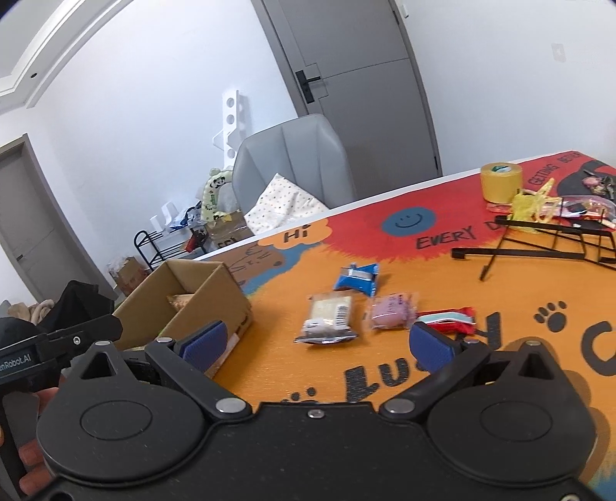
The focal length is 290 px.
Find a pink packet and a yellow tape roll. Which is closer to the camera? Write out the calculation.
Pink packet: at (390, 314), depth ≈ 29.6 cm
Yellow tape roll: at (501, 183), depth ≈ 39.9 cm
Comparison: 29.6 < 39.9
Answer: pink packet
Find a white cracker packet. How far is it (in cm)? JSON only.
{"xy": [327, 318], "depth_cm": 31.7}
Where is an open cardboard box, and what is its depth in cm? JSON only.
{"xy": [215, 293], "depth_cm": 33.8}
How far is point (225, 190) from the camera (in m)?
1.745
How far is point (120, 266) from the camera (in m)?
2.293
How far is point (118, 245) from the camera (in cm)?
237.3
